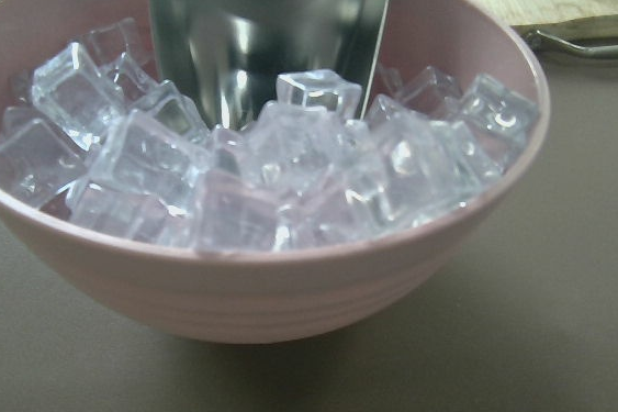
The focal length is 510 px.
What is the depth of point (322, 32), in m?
0.206
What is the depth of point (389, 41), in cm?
21.8
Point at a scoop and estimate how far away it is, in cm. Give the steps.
Pixel: (226, 36)
Edge pixels: (156, 54), (377, 54)
Apparent size = 377 - 156 = 221 px
Physical size ≈ 9.3 cm
Distance from the camera = focal length * physical size / apparent size = 510 * 9.3 / 221 = 21.5 cm
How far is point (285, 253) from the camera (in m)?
0.120
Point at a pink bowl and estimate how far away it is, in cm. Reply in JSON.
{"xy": [246, 297], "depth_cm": 13.1}
